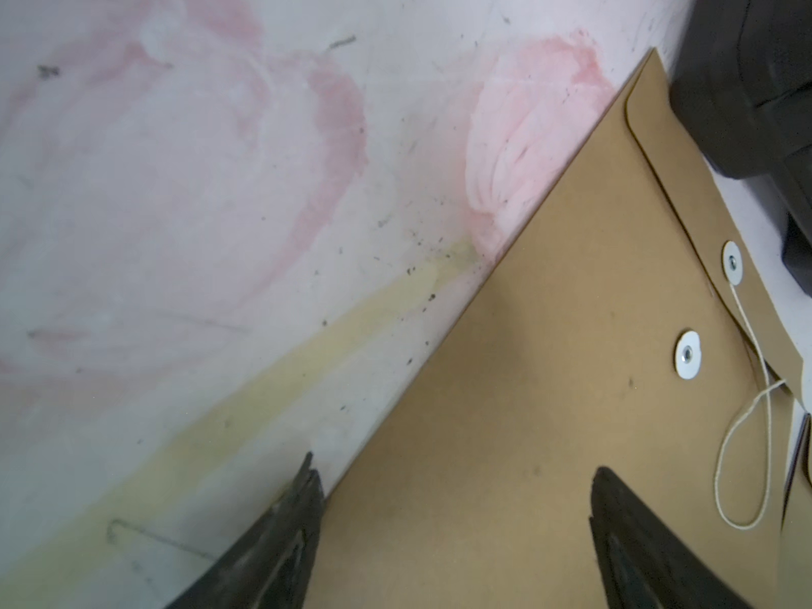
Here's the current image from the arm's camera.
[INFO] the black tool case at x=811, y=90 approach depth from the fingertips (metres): 0.098
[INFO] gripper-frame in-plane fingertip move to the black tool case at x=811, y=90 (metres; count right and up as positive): (+0.145, +0.095)
